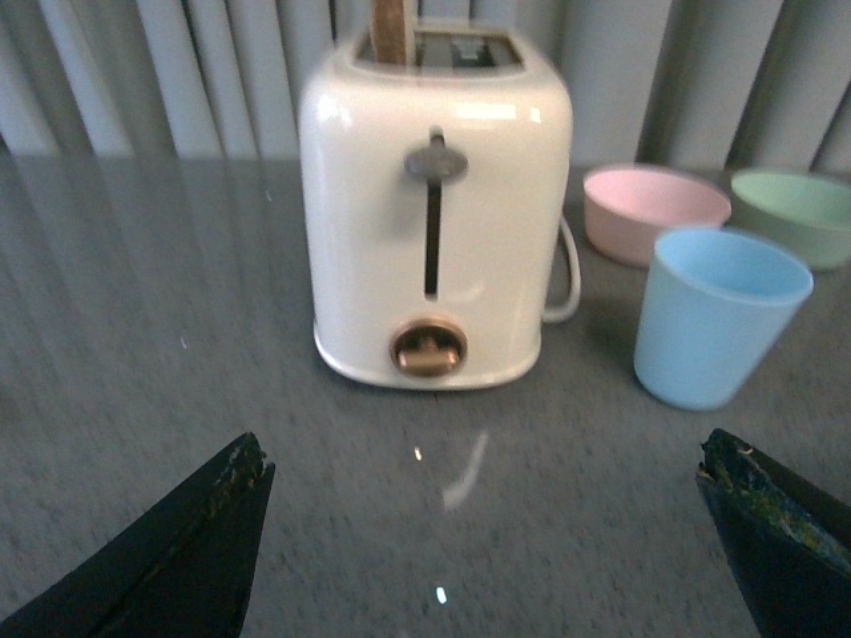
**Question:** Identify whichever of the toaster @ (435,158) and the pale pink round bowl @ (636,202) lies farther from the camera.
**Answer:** The pale pink round bowl is more distant.

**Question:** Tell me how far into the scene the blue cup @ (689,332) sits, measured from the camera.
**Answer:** It's roughly 26.5 cm from the lens.

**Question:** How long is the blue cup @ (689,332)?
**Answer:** Around 10.2 cm, longest side.

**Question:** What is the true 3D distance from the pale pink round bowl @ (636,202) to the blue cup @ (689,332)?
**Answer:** About 25.8 cm.

